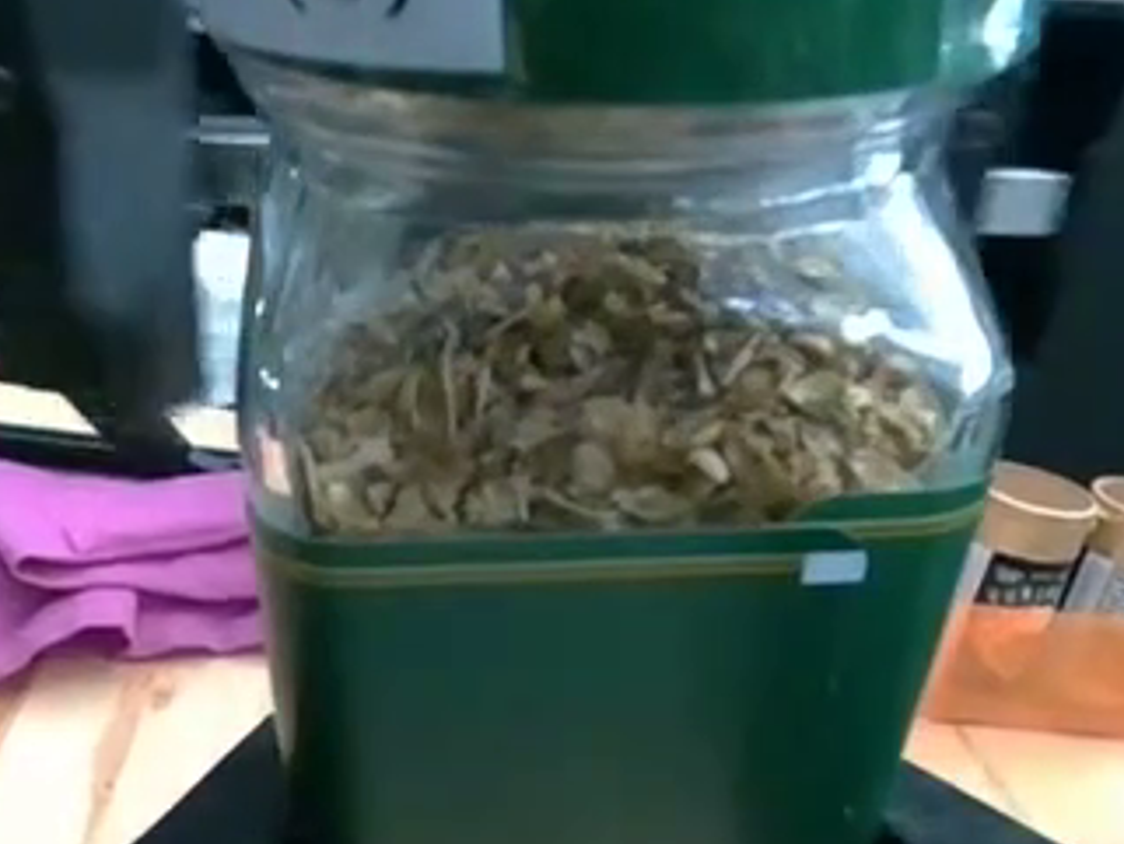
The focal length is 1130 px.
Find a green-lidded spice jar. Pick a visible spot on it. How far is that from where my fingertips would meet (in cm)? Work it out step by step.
Where the fingertips would meet: at (567, 769), depth ≈ 10.9 cm
Green-lidded spice jar: at (628, 376), depth ≈ 6.2 cm
Ahead = object depth − fingertip depth = 6.2 − 10.9 = -4.7 cm
Right of the fingertips ≈ -0.1 cm
Down from the fingertips ≈ -2.9 cm
Distance = √(ahead² + right² + down²) = √((-4.7)² + (-0.1)² + (-2.9)²) = 5.5 cm
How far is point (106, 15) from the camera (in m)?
0.138
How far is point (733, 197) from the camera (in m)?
0.060
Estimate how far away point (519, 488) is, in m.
0.063
